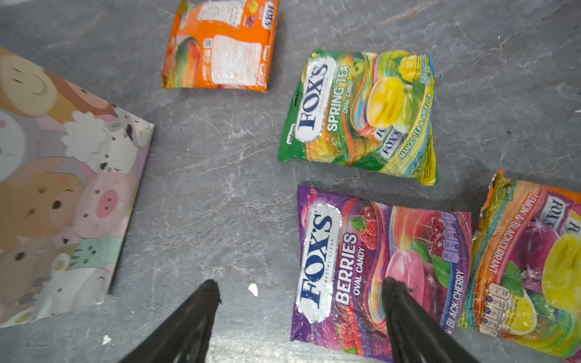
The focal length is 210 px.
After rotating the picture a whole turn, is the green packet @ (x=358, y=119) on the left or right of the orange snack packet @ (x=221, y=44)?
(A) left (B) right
(B)
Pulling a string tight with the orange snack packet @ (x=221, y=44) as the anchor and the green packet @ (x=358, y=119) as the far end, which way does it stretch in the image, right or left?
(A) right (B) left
(A)
